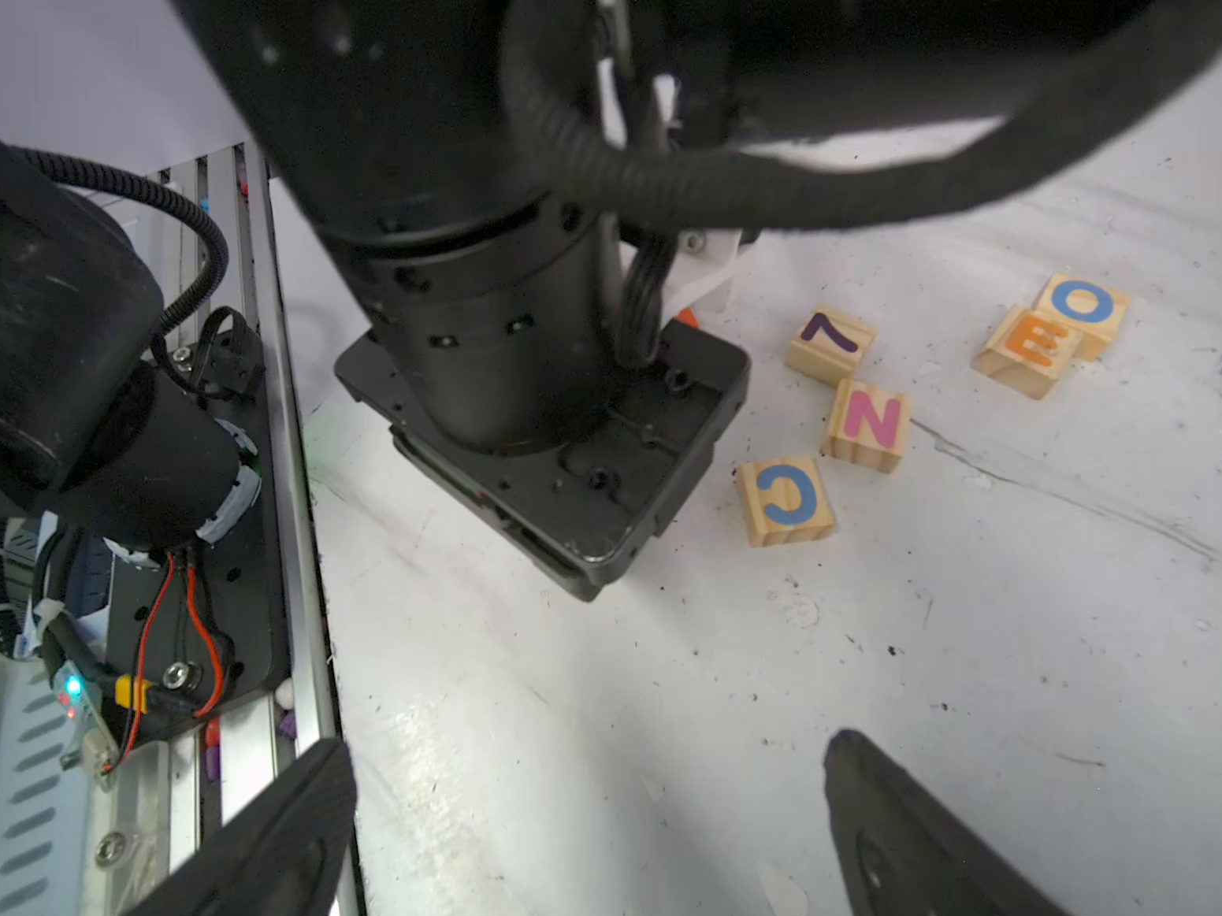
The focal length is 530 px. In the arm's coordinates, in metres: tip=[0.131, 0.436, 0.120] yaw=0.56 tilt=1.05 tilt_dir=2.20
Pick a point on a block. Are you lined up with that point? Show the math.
Block: at (781, 490)
Where the gripper would land if it went straight down: (617, 798)
Gap right in the picture ≈ 0.068 m
Gap up in the picture ≈ 0.098 m
Picture right, in the arm's axes = (cos(yaw), sin(yaw)) = (cos(0.56), sin(0.56)) = (0.847, 0.531)
Picture up, in the arm's axes = (-sin(yaw), cos(yaw)) = (-0.531, 0.847)
Move = gap right × picture right + gap up × picture up = 0.068 × (0.847, 0.531) + 0.098 × (-0.531, 0.847) = (0.006, 0.119) m
Goal = tip + move = (0.131, 0.436) + (0.006, 0.119) = (0.137, 0.555) m
Distance to move = √(0.006² + 0.119²) = 0.119 m
Lined up (within 0.02 m)? 0.119 ≥ 0.02, so no
